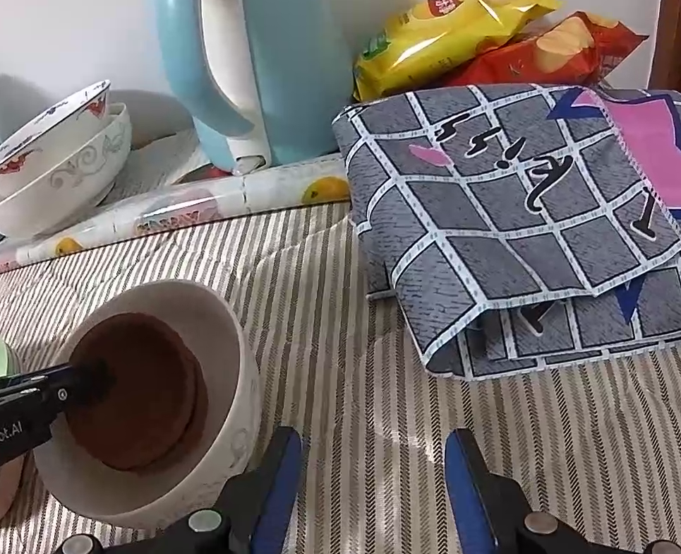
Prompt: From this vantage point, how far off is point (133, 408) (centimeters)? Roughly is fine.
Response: 18 centimeters

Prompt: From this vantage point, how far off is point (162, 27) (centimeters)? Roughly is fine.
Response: 22 centimeters

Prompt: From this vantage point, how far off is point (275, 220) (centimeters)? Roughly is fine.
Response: 32 centimeters

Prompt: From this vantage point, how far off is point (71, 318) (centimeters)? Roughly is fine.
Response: 30 centimeters

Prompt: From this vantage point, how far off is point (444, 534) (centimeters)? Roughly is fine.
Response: 16 centimeters

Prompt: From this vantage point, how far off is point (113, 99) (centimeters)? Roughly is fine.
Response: 45 centimeters

